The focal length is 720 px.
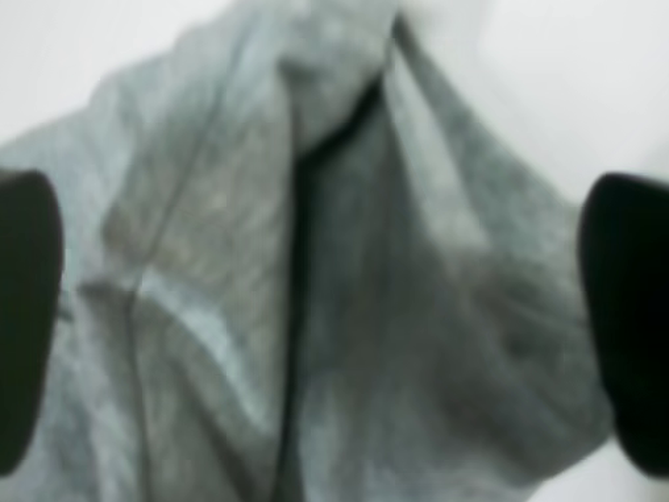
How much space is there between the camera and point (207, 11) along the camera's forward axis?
23.8cm

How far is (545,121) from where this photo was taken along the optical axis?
15.6cm

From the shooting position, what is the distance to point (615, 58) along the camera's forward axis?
151 millimetres

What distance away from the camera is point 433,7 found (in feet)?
0.600

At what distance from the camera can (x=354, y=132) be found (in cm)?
16.4

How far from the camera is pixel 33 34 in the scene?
12.23 inches

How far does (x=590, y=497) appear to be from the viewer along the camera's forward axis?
13.4 centimetres

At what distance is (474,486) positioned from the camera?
12.4 centimetres
